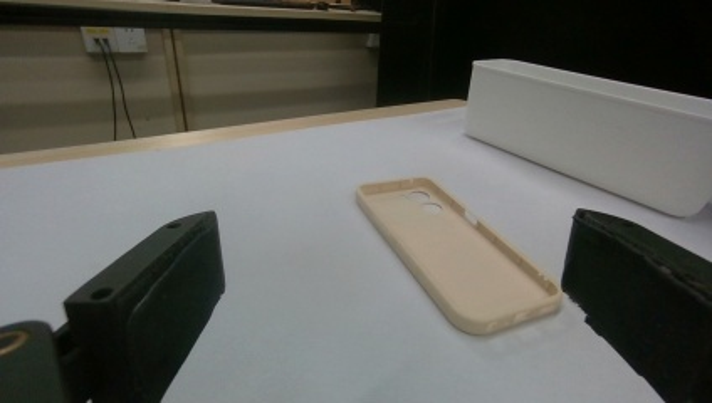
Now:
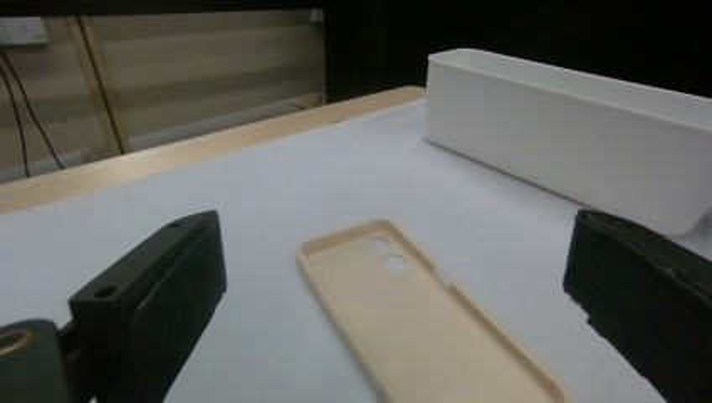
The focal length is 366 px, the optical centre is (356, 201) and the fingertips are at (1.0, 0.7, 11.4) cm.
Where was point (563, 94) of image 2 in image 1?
[583, 90]
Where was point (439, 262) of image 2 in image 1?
[468, 207]
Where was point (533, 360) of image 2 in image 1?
[537, 269]
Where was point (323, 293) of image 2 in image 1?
[376, 215]
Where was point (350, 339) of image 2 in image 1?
[402, 249]
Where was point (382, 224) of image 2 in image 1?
[424, 181]
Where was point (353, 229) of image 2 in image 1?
[400, 181]
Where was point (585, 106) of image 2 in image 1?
[601, 100]
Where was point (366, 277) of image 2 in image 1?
[409, 213]
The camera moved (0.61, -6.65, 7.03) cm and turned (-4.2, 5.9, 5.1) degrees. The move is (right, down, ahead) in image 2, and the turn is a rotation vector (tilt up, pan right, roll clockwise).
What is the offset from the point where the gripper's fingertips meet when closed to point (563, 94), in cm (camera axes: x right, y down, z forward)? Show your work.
Match in image 1: (583, 90)
Lens distortion: small
Corrected for the turn = (583, 90) rotated by (4.2, -5.9, -5.1) degrees = (528, 49)
Shift in y = 49 - 94 = -45 px
Pixels from centre = 49 - 201 = -152 px
Depth = (focal length × move down - pixels from centre × move ahead) / shift = (366 × (-6.65) - (-152) × 7.03) / (-45) = (-2433.9 - (-1068.56)) / (-45) = -1365.34 / (-45) = 30.3 cm
Right of the camera ≈ 17.4 cm
Down from the camera ≈ -8.9 cm
From the fingertips = (right, down, depth) - fingertips = (17.4, -8.9, 30.3) - (1.0, 0.7, 11.4) = (16.4, -9.6, 18.9) cm
Between the fingers? no
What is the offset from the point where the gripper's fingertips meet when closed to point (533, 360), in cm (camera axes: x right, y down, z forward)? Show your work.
Match in image 1: (537, 269)
Lens distortion: small
Corrected for the turn = (537, 269) rotated by (4.2, -5.9, -5.1) degrees = (495, 225)
Shift in y = 225 - 360 = -135 px
Pixels from centre = 225 - 201 = 24 px
Depth = (focal length × move down - pixels from centre × move ahead) / shift = (366 × (-6.65) - 24 × 7.03) / (-135) = (-2433.9 - 168.72) / (-135) = -2602.62 / (-135) = 19.3 cm
Right of the camera = (x - centre x) × depth / focal length = (533 - 356) × 19.3 / 366 = 9.3 cm
Down from the camera = (y - centre y) × depth / focal length = (360 - 201) × 19.3 / 366 = 8.4 cm
From the fingertips = (right, down, depth) - fingertips = (9.3, 8.4, 19.3) - (1.0, 0.7, 11.4) = (8.3, 7.7, 7.9) cm
Between the fingers? no
